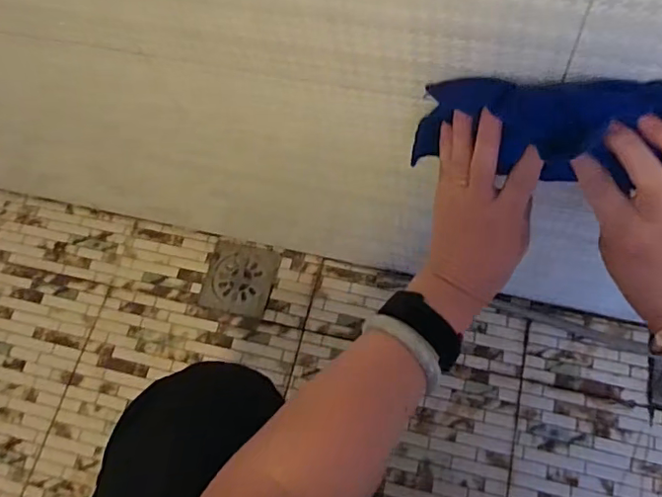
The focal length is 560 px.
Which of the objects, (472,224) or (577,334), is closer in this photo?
(472,224)

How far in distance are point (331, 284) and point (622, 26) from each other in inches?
22.85

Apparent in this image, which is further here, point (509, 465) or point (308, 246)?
point (308, 246)

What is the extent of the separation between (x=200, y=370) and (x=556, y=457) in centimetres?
45.3

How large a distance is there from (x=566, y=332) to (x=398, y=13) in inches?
21.73

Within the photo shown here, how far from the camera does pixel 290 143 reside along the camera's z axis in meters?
0.84

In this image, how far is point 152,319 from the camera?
829mm

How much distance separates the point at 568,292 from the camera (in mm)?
725

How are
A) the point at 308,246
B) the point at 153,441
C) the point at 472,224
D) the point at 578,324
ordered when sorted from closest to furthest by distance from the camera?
the point at 472,224
the point at 153,441
the point at 578,324
the point at 308,246

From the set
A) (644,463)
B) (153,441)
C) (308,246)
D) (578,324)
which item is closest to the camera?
(153,441)

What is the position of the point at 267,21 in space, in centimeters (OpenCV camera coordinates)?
(-3.8, -14.2, 34.4)

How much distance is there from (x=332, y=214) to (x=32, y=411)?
1.568ft

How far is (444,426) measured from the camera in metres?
0.71

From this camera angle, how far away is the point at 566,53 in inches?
11.56

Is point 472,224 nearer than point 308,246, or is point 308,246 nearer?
point 472,224

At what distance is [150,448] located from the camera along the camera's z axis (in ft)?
1.48

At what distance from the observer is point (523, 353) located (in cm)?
72.1

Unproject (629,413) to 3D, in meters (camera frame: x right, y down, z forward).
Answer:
(0.368, 0.200, 0.672)

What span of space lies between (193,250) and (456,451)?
461 millimetres

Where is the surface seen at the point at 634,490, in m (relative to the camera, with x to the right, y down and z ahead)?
(0.356, 0.279, 0.645)

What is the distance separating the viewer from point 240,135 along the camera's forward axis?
2.850ft

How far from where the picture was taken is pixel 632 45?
27.2 centimetres

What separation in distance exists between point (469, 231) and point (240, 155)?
0.54 m
